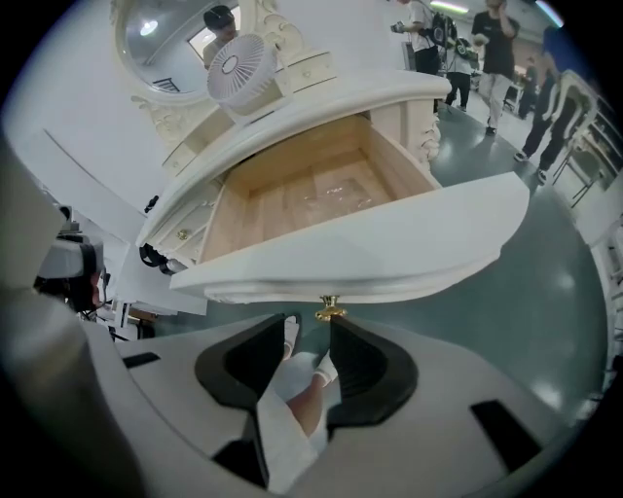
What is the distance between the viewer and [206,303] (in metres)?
1.130

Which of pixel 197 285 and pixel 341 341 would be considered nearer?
pixel 341 341

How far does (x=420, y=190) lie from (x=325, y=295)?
14.0cm

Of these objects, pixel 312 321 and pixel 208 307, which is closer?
pixel 312 321

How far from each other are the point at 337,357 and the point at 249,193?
38.8 cm

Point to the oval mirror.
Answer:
(161, 34)

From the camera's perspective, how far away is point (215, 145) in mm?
323

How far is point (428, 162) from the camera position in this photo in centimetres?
24.4

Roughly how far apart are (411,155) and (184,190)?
0.399 metres

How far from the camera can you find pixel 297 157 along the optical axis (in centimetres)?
29.7

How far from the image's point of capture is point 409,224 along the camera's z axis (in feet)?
0.290

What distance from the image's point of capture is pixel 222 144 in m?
0.263

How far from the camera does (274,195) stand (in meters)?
0.318

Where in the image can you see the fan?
(240, 74)

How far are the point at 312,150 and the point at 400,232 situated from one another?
287mm

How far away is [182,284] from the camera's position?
0.478ft

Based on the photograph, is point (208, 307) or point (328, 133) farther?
point (208, 307)

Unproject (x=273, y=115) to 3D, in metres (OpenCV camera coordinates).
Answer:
(-0.066, -0.232, 0.202)

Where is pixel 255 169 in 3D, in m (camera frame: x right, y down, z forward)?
(-0.128, -0.182, 0.309)

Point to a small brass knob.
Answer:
(329, 310)
